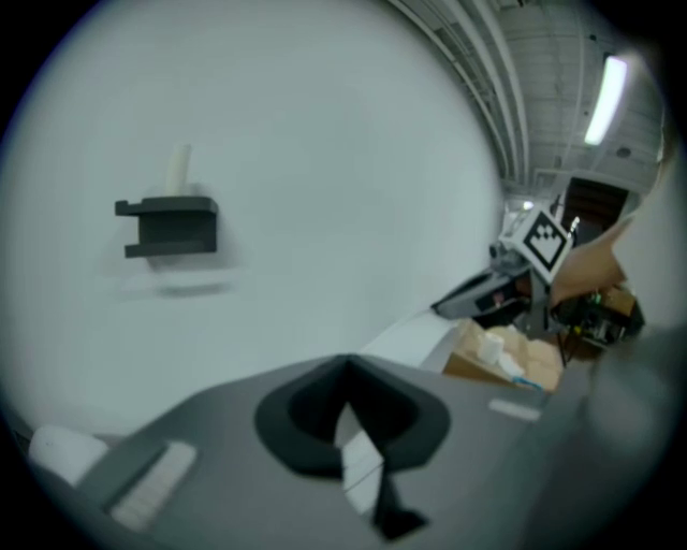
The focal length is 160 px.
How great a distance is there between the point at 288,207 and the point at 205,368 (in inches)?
18.00

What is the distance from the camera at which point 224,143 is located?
22.7 centimetres

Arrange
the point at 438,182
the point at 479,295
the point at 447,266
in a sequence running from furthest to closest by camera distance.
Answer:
the point at 447,266 → the point at 438,182 → the point at 479,295

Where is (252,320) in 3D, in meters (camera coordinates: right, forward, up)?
(-0.226, 0.358, -0.110)

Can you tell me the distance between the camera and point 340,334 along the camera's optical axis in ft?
1.773

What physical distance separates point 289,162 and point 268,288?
299 millimetres

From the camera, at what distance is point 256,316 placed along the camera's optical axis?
1.181ft

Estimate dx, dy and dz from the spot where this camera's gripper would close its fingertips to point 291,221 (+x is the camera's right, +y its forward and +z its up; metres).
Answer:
(-0.134, 0.249, 0.180)

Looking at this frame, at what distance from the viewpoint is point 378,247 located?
1.786 ft

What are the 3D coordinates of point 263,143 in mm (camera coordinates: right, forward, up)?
(-177, 271, 288)

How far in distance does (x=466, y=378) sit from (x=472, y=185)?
1.437m

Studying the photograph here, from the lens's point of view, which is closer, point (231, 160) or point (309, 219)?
point (231, 160)

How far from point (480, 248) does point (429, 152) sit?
1.524m

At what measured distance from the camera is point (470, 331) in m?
0.742

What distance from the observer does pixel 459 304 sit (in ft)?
0.581

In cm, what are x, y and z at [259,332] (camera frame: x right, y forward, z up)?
(-21.9, 37.3, -14.5)

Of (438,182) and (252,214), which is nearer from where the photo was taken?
(252,214)

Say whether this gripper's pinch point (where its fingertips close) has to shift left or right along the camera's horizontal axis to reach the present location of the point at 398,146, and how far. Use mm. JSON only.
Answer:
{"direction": "right", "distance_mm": 190}

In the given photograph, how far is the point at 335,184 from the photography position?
395 mm

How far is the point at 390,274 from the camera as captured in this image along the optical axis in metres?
0.621

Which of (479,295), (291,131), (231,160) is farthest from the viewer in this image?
(291,131)

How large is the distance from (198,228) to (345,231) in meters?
0.356

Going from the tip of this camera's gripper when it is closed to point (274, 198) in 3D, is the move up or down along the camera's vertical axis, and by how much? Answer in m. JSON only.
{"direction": "up", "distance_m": 0.226}

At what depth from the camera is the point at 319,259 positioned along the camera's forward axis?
1.399 ft

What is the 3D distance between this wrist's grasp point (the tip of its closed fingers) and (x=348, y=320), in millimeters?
446

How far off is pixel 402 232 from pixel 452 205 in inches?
22.74

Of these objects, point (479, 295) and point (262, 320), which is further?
point (262, 320)
